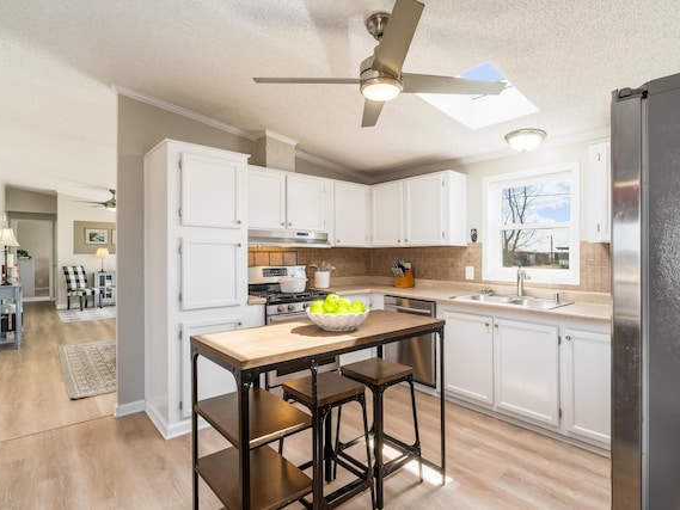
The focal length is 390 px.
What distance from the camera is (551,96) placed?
2549 mm

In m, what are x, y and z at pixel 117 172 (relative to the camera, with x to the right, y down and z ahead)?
(-1.82, -0.68, 3.18)

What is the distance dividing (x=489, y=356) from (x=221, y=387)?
2.15 m

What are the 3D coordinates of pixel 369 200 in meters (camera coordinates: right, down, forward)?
(0.36, -0.66, 4.60)

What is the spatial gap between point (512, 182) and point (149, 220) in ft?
10.8

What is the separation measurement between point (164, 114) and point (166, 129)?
0.13 metres

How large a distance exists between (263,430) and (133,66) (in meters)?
2.69

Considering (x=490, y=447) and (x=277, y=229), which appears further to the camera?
(x=277, y=229)

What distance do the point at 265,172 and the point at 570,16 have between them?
265 centimetres

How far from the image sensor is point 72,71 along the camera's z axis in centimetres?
293

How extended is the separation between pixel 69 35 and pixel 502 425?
4038 mm

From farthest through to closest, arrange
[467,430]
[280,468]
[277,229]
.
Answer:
[277,229] > [467,430] > [280,468]

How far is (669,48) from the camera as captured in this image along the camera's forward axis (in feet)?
6.25

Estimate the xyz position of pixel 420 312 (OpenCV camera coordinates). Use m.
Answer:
(0.74, 0.53, 3.57)

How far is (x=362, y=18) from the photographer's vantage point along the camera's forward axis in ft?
6.58

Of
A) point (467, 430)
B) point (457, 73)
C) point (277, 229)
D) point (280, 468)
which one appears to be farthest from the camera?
point (277, 229)

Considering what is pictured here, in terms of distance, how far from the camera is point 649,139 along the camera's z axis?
0.91m

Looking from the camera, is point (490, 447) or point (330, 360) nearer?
point (330, 360)

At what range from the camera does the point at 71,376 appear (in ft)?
13.4

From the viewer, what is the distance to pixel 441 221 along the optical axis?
3.85 m

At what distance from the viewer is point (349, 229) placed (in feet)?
14.5

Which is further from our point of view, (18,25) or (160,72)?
(160,72)

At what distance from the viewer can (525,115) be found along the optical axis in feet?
9.50
